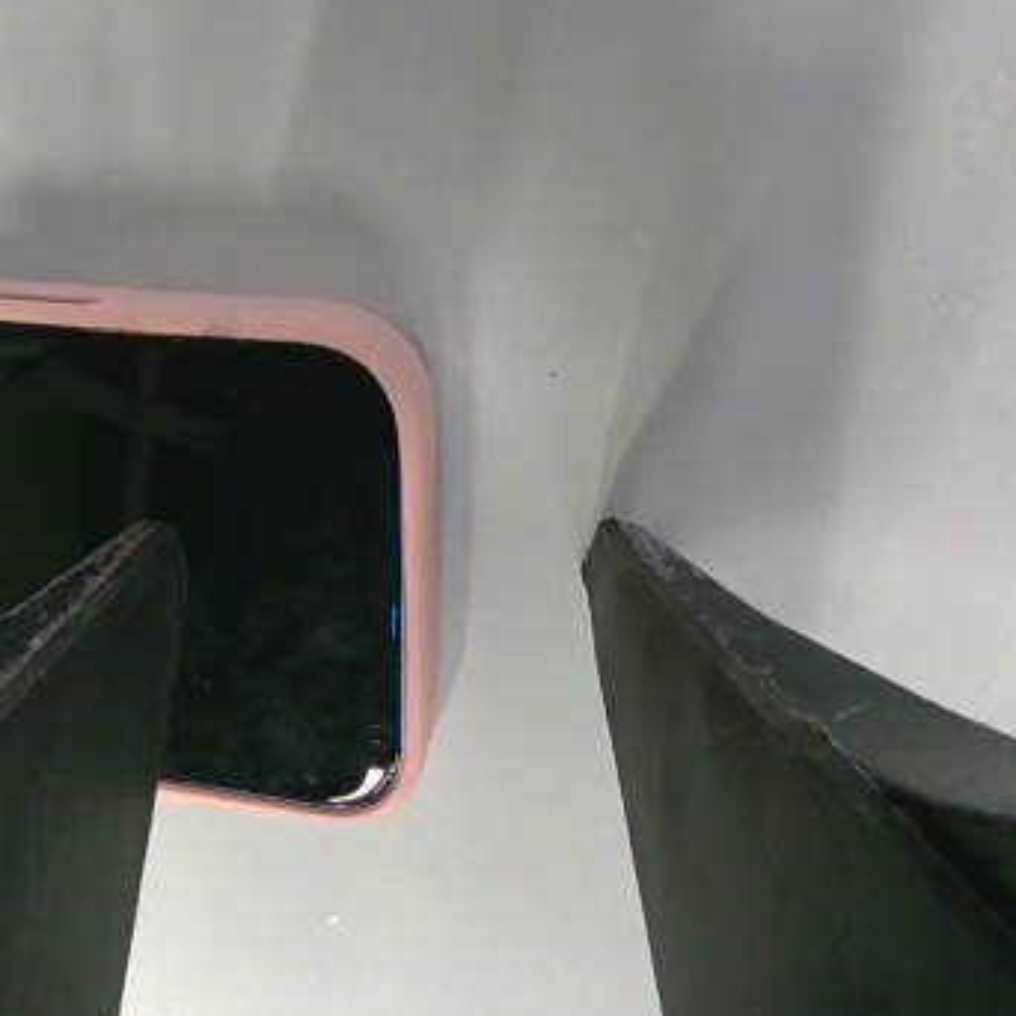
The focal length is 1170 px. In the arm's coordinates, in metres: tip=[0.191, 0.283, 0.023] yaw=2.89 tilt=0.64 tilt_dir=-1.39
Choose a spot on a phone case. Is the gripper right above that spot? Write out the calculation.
Phone case: at (352, 331)
Going straight down, the gripper lands at: (385, 550)
Offset right in the picture ≈ -0.005 m
Offset up in the picture ≈ 0.029 m
Picture right, in the arm's axes = (cos(yaw), sin(yaw)) = (cos(2.89), sin(2.89)) = (-0.969, 0.249)
Picture up, in the arm's axes = (-sin(yaw), cos(yaw)) = (-0.249, -0.969)
Move = offset right × picture right + offset up × picture up = -0.005 × (-0.969, 0.249) + 0.029 × (-0.249, -0.969) = (-0.002, -0.029) m
New position = tip + move = (0.191, 0.283) + (-0.002, -0.029) = (0.189, 0.254) m
Distance to move = √((-0.002)² + (-0.029)²) = 0.029 m
Lined up (within 0.02 m)? 0.029 ≥ 0.02, so no
